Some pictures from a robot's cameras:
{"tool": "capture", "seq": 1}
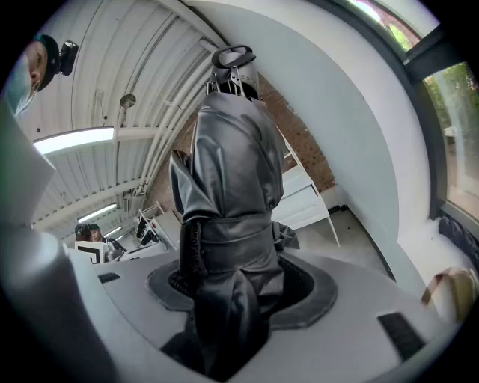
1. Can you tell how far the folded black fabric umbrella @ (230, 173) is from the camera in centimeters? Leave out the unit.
7.7
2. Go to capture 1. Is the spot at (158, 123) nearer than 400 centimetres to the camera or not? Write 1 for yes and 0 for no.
1
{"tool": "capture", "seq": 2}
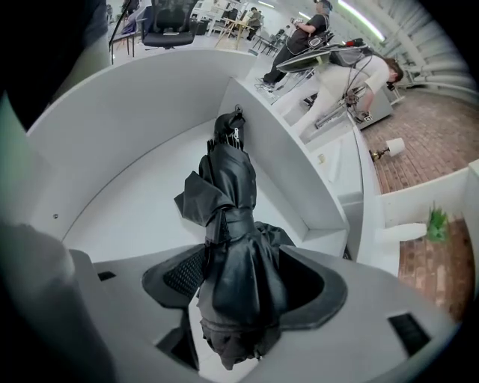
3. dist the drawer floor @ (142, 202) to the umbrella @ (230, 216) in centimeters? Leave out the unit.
11.6
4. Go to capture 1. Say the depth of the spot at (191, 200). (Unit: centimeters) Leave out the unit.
7.4
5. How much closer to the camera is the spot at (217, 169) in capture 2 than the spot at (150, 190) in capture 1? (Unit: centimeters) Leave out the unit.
305.9
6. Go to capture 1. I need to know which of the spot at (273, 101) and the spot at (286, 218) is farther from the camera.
spot at (273, 101)
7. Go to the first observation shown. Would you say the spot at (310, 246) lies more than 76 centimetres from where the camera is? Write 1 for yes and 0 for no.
1
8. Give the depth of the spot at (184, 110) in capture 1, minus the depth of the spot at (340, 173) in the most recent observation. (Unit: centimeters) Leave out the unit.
139.4
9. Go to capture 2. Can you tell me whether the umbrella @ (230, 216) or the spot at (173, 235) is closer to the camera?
umbrella @ (230, 216)
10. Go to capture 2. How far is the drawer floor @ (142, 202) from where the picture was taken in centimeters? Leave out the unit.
11.6
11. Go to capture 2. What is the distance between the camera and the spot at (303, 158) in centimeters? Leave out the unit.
13.4
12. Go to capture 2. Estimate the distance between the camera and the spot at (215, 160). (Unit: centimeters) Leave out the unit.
11.5
